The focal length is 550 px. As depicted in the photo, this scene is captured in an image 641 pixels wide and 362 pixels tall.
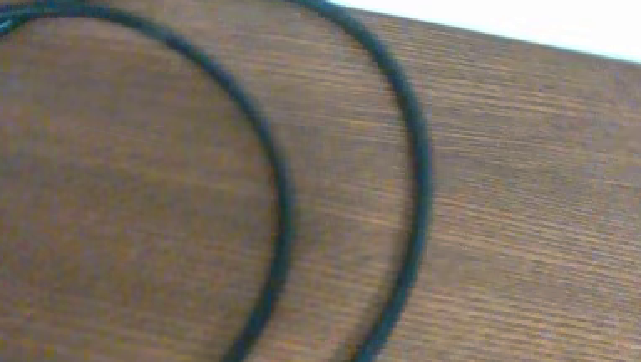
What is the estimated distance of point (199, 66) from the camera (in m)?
0.21

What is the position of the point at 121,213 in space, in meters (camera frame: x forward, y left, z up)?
(0.184, 0.064, -0.011)

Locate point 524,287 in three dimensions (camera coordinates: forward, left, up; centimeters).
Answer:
(17.7, -6.9, -3.6)

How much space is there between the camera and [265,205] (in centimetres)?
18.7

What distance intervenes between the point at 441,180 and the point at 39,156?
0.448ft

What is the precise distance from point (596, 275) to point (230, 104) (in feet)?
0.47

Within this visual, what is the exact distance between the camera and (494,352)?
0.17 m

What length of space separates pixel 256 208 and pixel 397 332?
0.06 metres

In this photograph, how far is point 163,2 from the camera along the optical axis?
0.22m

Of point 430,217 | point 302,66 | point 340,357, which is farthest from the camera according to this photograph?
point 302,66

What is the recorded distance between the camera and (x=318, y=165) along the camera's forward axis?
194 mm

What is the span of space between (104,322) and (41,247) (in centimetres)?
3.3

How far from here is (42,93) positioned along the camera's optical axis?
0.665ft

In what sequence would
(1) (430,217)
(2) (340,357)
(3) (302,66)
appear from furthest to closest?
1. (3) (302,66)
2. (1) (430,217)
3. (2) (340,357)

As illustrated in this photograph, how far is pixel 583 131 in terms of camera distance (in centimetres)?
20.4

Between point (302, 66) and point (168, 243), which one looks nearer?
point (168, 243)

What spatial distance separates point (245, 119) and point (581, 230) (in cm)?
12.8

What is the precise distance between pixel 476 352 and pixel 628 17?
0.463 feet

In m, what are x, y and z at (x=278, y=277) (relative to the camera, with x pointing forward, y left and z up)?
(0.174, 0.013, -0.031)

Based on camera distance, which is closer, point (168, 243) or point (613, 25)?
point (168, 243)

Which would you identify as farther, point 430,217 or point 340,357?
point 430,217

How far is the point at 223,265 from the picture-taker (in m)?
0.18

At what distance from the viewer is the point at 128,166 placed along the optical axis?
0.628 feet
